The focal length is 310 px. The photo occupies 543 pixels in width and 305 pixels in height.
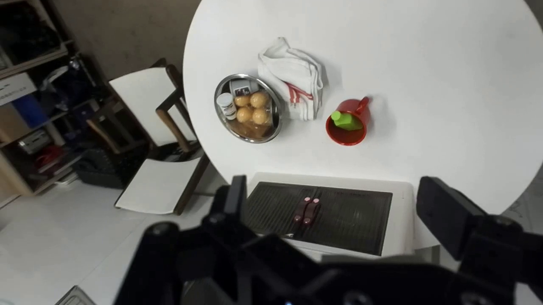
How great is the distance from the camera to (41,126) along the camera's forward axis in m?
2.024

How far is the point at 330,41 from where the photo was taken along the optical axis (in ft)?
2.320

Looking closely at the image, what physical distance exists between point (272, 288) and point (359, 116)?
65.3 centimetres

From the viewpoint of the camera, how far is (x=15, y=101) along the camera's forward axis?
1.893 meters

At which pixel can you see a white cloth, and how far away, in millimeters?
[297,71], 715 millimeters

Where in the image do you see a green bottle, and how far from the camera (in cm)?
(348, 120), 71.1 cm

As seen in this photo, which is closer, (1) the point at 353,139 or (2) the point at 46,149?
(1) the point at 353,139

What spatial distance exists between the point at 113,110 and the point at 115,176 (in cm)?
37.3

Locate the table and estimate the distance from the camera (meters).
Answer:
[424, 85], 0.679 meters

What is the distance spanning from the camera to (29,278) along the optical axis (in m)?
1.431

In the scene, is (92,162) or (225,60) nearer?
(225,60)

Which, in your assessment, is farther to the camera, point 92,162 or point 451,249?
point 92,162

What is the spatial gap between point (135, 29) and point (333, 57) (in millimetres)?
1634

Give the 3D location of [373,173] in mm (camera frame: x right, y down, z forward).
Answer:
(283, 57, 864)

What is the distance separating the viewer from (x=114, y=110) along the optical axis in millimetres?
1720

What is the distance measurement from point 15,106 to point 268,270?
2409 millimetres

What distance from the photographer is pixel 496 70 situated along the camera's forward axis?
0.612 m

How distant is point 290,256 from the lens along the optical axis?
89 millimetres

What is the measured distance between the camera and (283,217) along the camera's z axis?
0.809m

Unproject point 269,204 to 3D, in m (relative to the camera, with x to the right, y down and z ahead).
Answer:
(-0.006, 0.145, 0.868)
